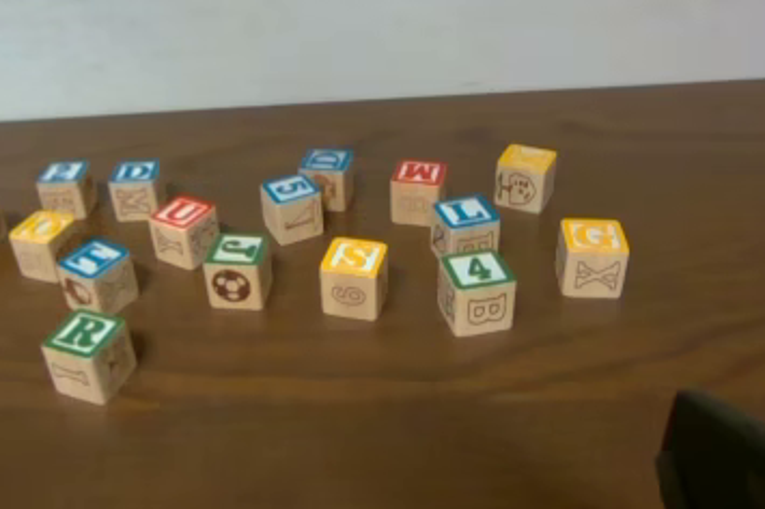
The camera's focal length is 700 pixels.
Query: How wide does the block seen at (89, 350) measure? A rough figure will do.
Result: The real-world width of the block seen at (89, 350) is close to 0.05 m.
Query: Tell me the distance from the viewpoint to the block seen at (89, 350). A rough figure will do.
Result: From the viewpoint of this photo, the block seen at (89, 350) is 0.32 m away.
